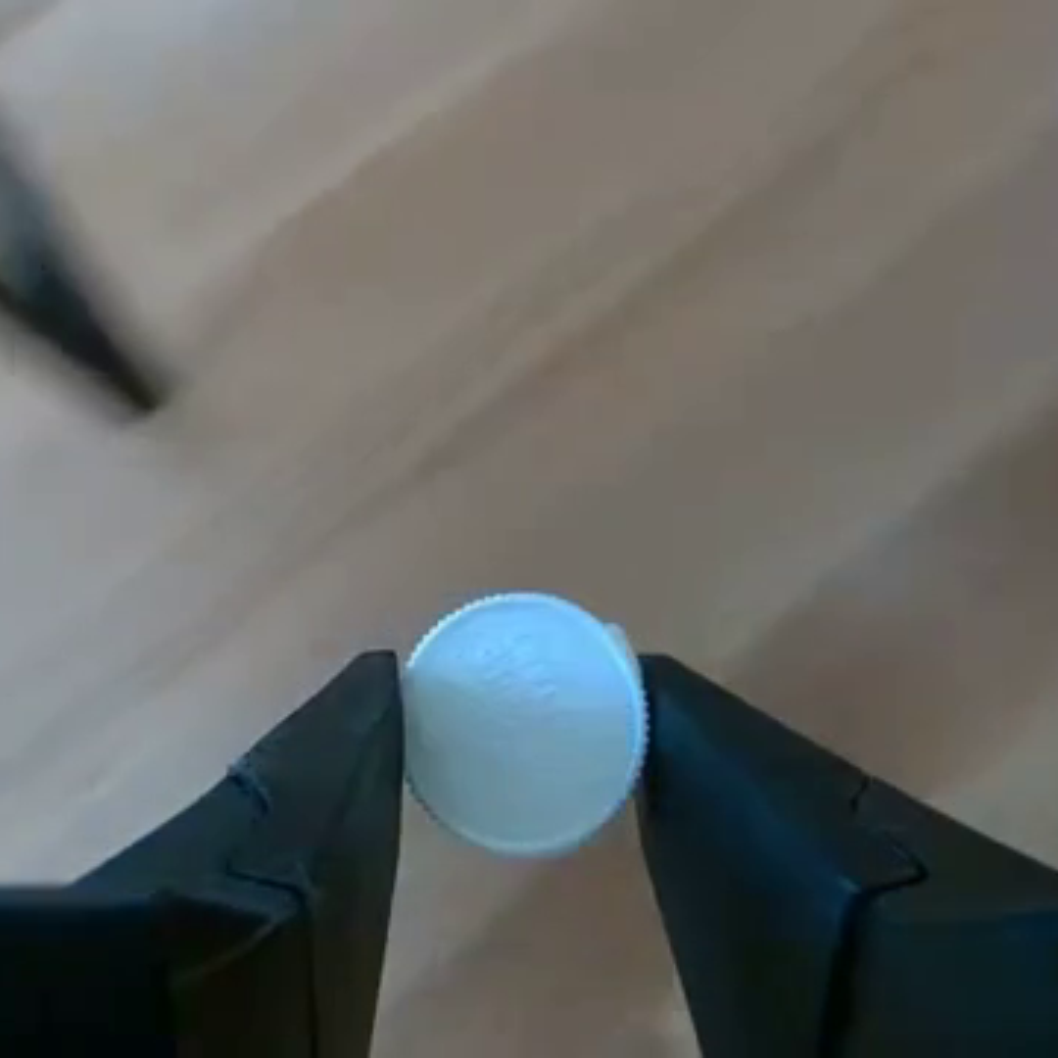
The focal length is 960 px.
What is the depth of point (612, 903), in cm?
17.7
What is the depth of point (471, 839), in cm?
9.5
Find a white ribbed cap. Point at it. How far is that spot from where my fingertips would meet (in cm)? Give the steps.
Where the fingertips would meet: pixel (532, 703), depth ≈ 11.0 cm
White ribbed cap: pixel (527, 700), depth ≈ 9.6 cm
Forward = object depth - fingertip depth = 9.6 - 11.0 = -1.4 cm
Right of the fingertips ≈ -0.2 cm
Down from the fingertips ≈ -0.3 cm
Straight-line distance = √(forward² + right² + down²) = √((-1.4)² + (-0.2)² + (-0.3)²) = 1.4 cm
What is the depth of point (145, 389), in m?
0.210
